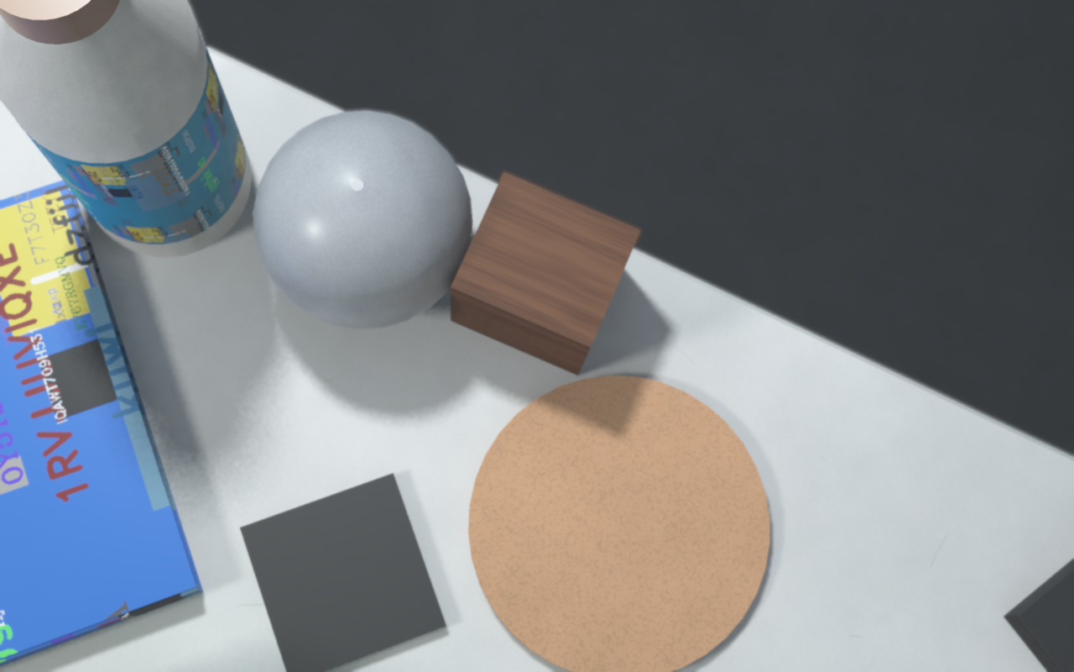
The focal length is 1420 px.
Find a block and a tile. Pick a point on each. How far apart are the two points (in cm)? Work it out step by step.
Block: at (540, 273), depth ≈ 42.7 cm
Tile: at (342, 577), depth ≈ 44.0 cm
Difference across the image ≈ 11.2 cm
Depth difference = 44.0 - 42.7 = 1.3 cm
Total distance = √(difference across the image² + depth difference²) = √(11.2² + 1.3²) = 11.3 cm
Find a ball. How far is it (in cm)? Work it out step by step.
Location: (362, 219)
Opposite edges: (316, 318), (407, 120)
Size in the image = √((407 - 316)² + (318 - 120)²) = 218 px
Real size ≈ 6.5 cm
Distance = focal length · real size / size in the image = 1420 · 6.5 / 218 = 42.3 cm
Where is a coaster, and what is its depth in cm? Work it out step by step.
Location: (618, 527)
Opposite edges: (468, 523), (769, 523)
Size in the image = 769 - 468 = 301 px
Real size ≈ 9.5 cm
Distance = focal length · real size / size in the image = 1420 · 9.5 / 301 = 44.8 cm
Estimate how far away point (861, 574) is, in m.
0.455
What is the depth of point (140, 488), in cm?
43.6
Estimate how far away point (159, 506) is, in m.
0.435
